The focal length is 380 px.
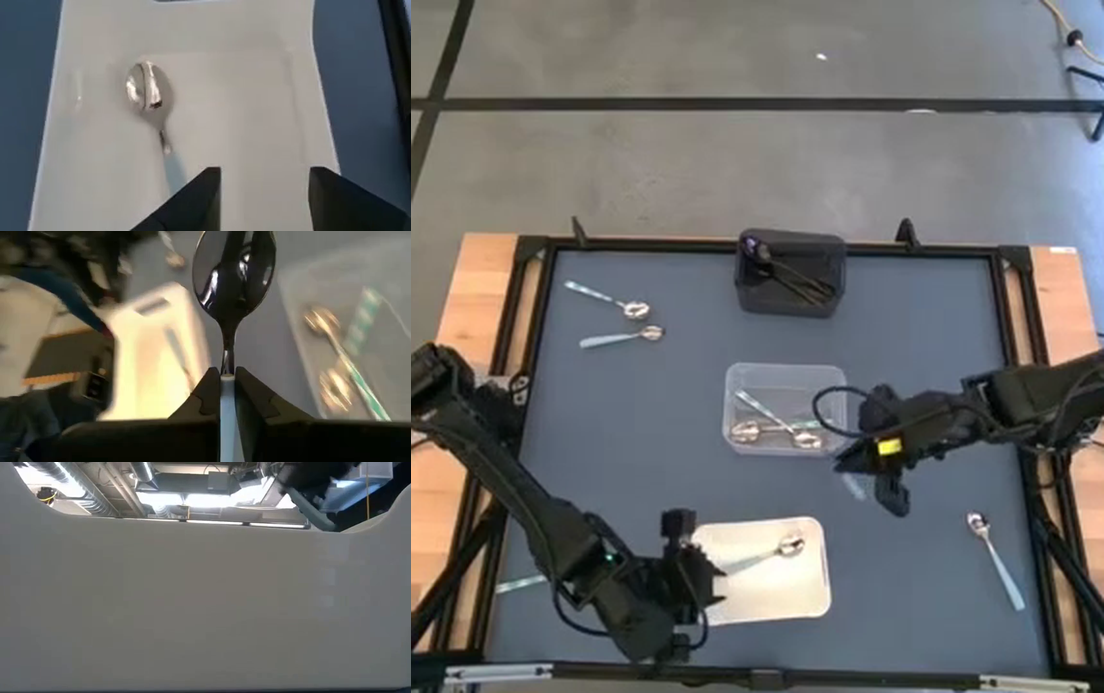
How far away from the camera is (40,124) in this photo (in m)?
0.266

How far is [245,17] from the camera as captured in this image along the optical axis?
253 mm

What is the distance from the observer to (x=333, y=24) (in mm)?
288

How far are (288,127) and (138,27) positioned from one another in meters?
0.120

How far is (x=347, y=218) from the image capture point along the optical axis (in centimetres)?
7.7

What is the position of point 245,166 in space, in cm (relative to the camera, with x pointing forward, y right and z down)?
(24.1, 2.6, 3.2)

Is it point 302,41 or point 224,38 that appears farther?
point 224,38

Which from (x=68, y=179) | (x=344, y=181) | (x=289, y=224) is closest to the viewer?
(x=344, y=181)

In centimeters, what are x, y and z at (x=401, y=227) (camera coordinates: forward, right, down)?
(6.7, 3.6, 2.0)

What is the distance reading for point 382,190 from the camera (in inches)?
9.10

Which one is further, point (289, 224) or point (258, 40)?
point (258, 40)

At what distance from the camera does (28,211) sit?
0.241 metres

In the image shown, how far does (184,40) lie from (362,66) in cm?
13.0

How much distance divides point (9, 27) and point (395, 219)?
0.313 meters

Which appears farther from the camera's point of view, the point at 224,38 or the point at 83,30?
the point at 224,38

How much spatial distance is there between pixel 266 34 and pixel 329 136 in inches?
3.64

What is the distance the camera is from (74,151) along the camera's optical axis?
25.5 cm

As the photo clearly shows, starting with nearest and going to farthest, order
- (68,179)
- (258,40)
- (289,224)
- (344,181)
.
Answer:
1. (344,181)
2. (289,224)
3. (68,179)
4. (258,40)

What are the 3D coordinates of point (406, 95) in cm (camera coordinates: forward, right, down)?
(25.7, 14.0, -1.4)

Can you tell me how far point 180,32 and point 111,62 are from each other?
53 mm

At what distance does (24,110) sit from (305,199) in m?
0.198

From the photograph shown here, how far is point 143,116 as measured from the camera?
26.0cm

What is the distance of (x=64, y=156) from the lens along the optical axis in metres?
0.253
